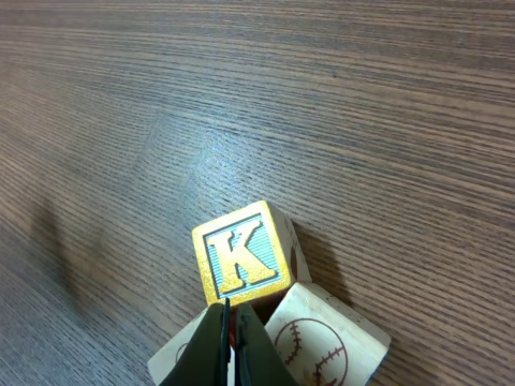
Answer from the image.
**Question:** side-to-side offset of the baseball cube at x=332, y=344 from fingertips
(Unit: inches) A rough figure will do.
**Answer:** 1in to the right

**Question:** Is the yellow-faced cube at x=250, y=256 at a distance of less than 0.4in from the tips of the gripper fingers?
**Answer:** no

